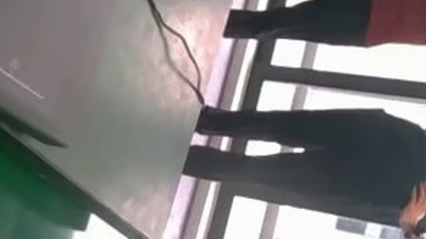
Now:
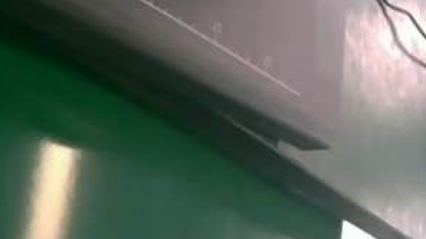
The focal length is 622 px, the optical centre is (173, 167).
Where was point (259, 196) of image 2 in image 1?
[5, 175]
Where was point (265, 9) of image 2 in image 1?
[22, 18]
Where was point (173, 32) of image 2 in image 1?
out of view
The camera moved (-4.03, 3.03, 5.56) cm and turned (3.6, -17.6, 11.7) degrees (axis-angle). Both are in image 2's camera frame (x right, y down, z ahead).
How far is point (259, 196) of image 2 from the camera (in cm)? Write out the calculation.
In image 1: (5, 175)
Lens distortion: small
Corrected for the turn = (5, 175) rotated by (-3.6, 17.6, -11.7) degrees = (207, 227)
Shift in x = 207 - 259 = -52 px
Pixels from centre = 207 - 173 = 34 px
Depth = (focal length * move right - pixels from centre * move ahead) / shift = (622 * (-4.03) - 34 * 5.56) / (-52) = (-2506.66 - 189.04) / (-52) = -2695.7 / (-52) = 51.8 cm
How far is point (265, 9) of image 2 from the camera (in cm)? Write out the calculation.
In image 1: (22, 18)
Lens distortion: small
Corrected for the turn = (22, 18) rotated by (-3.6, 17.6, -11.7) degrees = (194, 76)
Shift in x = 194 - 265 = -71 px
Pixels from centre = 194 - 173 = 21 px
Depth = (focal length * move right - pixels from centre * move ahead) / shift = (622 * (-4.03) - 21 * 5.56) / (-71) = (-2506.66 - 116.76) / (-71) = -2623.42 / (-71) = 36.9 cm
